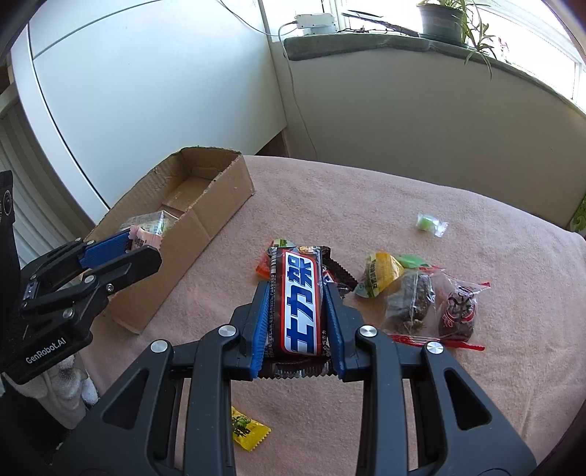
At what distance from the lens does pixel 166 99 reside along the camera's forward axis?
343mm

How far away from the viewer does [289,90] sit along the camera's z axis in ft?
2.04

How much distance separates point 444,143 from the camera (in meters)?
0.50

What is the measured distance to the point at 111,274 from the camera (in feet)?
0.31

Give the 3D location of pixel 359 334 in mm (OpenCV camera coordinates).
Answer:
(24, 39, 76)

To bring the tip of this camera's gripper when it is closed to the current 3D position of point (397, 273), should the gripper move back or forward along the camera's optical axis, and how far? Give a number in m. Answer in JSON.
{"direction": "forward", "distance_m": 0.041}

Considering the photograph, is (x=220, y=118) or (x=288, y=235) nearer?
(x=288, y=235)

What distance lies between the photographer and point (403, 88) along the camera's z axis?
0.46 m

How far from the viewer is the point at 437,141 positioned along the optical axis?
0.51 meters

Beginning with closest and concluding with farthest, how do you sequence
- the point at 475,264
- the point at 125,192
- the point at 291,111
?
the point at 475,264
the point at 125,192
the point at 291,111

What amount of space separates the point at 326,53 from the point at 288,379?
2.301ft

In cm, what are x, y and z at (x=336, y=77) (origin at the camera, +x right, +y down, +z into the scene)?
(11.8, -43.6, 52.5)

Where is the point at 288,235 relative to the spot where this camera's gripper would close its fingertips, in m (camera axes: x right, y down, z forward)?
(-0.008, -0.032, 0.120)

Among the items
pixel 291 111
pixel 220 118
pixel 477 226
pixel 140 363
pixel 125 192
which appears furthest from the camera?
pixel 291 111

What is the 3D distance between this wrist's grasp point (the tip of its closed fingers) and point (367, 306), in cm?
8.8

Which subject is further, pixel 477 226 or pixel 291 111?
pixel 291 111

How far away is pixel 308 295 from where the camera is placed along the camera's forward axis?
10.5cm

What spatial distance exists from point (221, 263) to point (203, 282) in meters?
0.03

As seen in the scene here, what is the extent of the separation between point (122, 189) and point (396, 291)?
1.473 feet

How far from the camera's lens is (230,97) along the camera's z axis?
491 mm

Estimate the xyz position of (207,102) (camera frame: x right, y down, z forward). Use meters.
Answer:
(-0.203, -0.300, 0.436)

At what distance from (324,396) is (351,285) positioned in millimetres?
93

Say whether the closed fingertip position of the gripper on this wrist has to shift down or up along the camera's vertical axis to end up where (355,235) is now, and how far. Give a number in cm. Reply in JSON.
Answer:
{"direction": "up", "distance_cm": 3.3}

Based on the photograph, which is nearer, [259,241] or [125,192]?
[259,241]

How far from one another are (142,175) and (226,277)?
0.30 m

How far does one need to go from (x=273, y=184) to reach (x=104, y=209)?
308 millimetres

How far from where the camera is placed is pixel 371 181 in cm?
28.3
